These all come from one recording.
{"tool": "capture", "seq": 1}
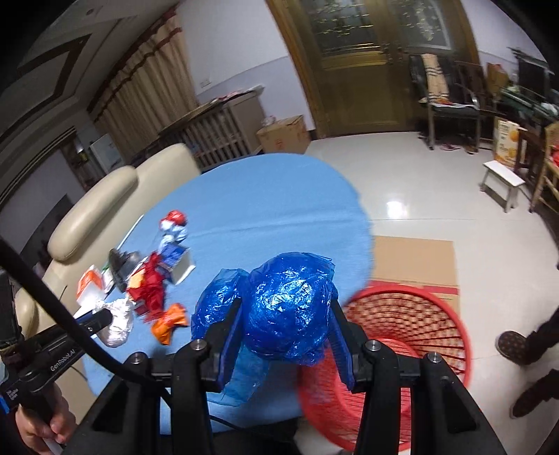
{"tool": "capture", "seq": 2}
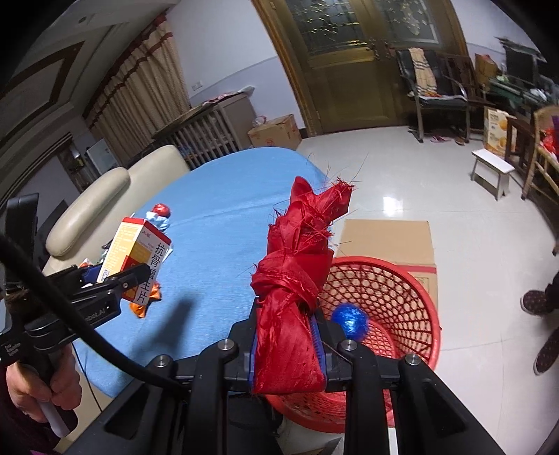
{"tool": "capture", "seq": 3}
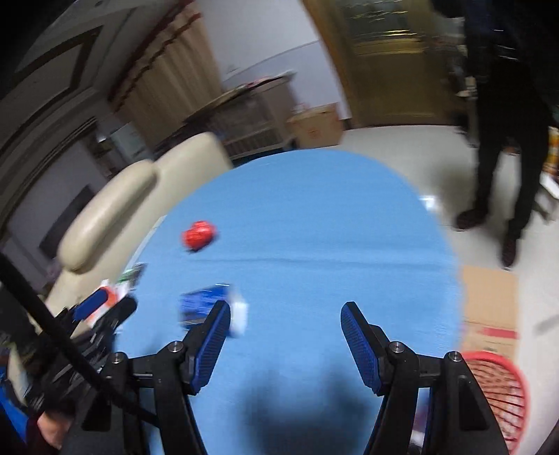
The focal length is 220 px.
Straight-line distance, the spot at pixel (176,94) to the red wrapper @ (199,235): 123.9 inches.
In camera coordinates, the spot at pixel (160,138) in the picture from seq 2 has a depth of 80.7 inches.
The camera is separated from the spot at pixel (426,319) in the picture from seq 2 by 8.4 inches.
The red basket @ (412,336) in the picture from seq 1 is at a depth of 11.7 inches.
